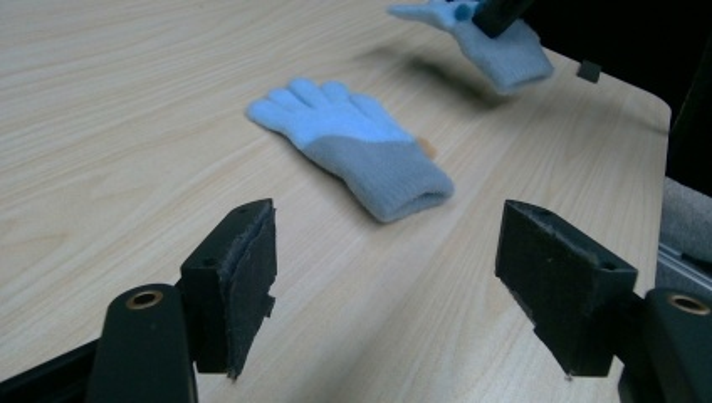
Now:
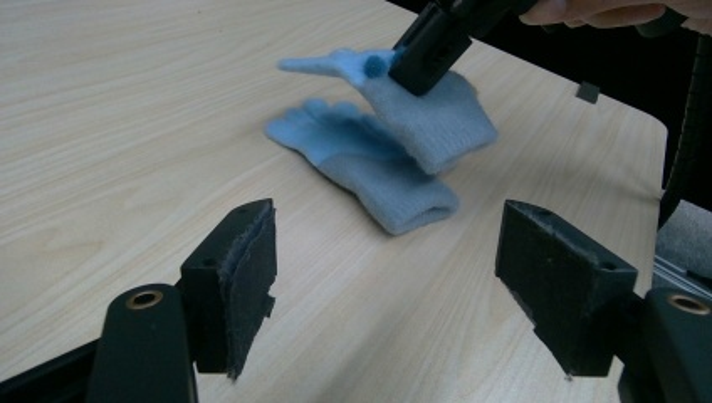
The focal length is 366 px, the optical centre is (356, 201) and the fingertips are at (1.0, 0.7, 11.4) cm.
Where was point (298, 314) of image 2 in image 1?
[280, 310]
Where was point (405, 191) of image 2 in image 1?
[396, 175]
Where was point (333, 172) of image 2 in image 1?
[319, 156]
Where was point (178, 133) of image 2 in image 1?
[153, 116]
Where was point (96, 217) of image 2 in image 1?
[59, 207]
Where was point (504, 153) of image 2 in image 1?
[502, 135]
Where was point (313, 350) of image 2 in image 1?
[295, 348]
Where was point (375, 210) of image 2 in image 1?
[363, 197]
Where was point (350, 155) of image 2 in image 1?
[337, 137]
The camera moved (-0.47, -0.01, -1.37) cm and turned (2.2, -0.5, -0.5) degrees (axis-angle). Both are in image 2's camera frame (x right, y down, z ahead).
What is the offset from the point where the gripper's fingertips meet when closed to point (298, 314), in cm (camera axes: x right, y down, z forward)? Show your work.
Same point in image 1: (280, 310)
Lens distortion: small
Without the rotation = (280, 310) rotated by (-2.2, 0.5, 0.5) degrees = (281, 325)
Parallax in x = 281 - 298 = -17 px
Pixels from centre = 281 - 356 = -75 px
Depth = (focal length · move right - pixels from centre · move ahead) / parallax = (366 · (-0.47) - (-75) · (-1.37)) / (-17) = (-172.02 - 102.75) / (-17) = -274.77 / (-17) = 16.2 cm
Right of the camera = (x - centre x) · depth / focal length = (298 - 356) · 16.2 / 366 = -2.6 cm
Down from the camera = (y - centre y) · depth / focal length = (314 - 201) · 16.2 / 366 = 5.0 cm
Offset = (right, down, depth) - fingertips = (-2.6, 5.0, 16.2) - (1.0, 0.7, 11.4) = (-3.6, 4.3, 4.8) cm
Between the fingers? no
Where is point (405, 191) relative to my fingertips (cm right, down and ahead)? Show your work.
Same point in image 1: (396, 175)
Lens distortion: small
Without the rotation = (396, 175) rotated by (-2.2, 0.5, 0.5) degrees = (399, 189)
Parallax in x = 399 - 405 = -6 px, too small to triangulate
Depth by eye ≈ 20.4 cm
Right of the camera = (x - centre x) · depth / focal length = (405 - 356) · 20.4 / 366 = 2.7 cm
Down from the camera = (y - centre y) · depth / focal length = (191 - 201) · 20.4 / 366 = -0.6 cm
Offset = (right, down, depth) - fingertips = (2.7, -0.6, 20.4) - (1.0, 0.7, 11.4) = (1.7, -1.3, 9.0) cm
Between the fingers? no
